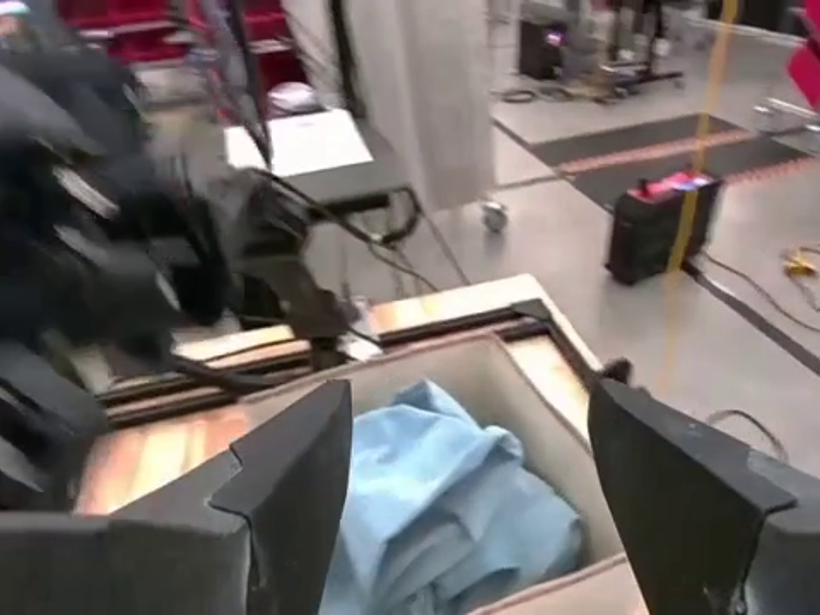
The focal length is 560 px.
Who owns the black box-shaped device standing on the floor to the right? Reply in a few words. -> I can't tell from the photo.
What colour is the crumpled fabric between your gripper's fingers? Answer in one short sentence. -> The crumpled fabric is light blue.
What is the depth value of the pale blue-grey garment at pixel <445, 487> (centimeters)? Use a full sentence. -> The pale blue-grey garment at pixel <445, 487> appears at a camera distance of 43.8 cm.
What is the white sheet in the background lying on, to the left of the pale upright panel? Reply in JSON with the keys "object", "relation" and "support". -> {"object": "white sheet", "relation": "on", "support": "dark table-like surface"}
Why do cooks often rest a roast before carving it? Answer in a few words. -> So it keeps more of its juices.
